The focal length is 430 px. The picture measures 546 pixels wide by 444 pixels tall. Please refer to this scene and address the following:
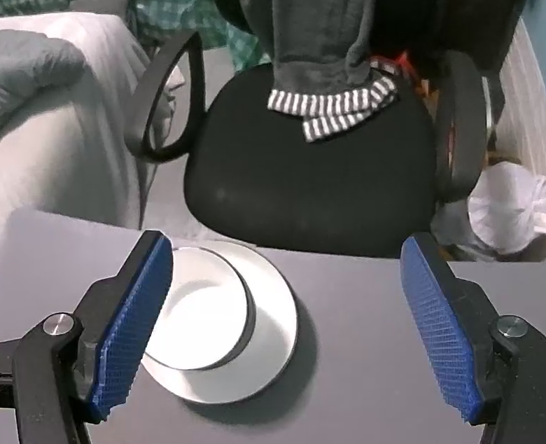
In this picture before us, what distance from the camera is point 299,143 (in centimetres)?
79.6

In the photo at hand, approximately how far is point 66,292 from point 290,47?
2.006ft

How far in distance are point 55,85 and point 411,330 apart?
97.9 centimetres

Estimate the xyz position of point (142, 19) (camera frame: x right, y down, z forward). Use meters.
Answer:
(-0.502, -0.739, 1.438)

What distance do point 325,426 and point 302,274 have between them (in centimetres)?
17.2

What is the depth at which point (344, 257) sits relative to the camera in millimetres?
480

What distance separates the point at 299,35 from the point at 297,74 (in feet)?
0.268

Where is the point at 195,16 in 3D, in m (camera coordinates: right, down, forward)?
(-0.288, -0.730, 1.414)

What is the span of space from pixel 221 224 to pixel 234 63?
929 millimetres

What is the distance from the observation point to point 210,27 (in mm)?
1459

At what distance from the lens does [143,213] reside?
4.334ft

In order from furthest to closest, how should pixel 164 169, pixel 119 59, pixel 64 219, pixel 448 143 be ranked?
1. pixel 164 169
2. pixel 119 59
3. pixel 448 143
4. pixel 64 219

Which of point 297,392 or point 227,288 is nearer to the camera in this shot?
point 227,288

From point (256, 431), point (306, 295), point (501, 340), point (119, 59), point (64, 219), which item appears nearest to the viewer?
point (501, 340)

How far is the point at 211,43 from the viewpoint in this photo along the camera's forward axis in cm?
152.7

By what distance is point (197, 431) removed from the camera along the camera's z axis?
42.7 cm

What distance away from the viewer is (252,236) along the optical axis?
771 millimetres

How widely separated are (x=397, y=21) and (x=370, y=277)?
494 millimetres

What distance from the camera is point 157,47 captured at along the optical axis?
154.5cm

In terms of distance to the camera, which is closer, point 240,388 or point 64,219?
point 240,388

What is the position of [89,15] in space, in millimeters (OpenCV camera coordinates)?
(-562, -592, 1105)

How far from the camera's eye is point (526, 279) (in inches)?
16.96

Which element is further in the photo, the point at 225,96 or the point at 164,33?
the point at 164,33
